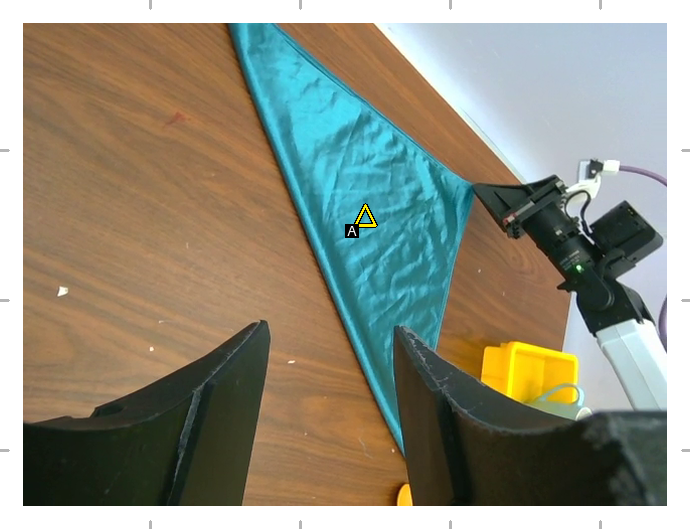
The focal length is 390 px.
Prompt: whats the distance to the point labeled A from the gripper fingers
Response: 39.2cm

